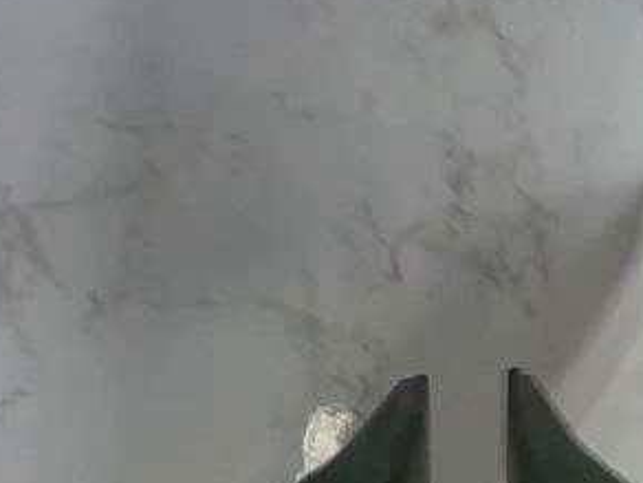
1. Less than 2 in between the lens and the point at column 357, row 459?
No
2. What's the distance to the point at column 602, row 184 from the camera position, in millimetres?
Roughly 193 mm from the viewpoint.
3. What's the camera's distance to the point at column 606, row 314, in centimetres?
About 19.7 cm from the camera.
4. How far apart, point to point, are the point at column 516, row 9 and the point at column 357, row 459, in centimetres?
It's about 11.5 cm.
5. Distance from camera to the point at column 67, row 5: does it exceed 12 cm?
Yes
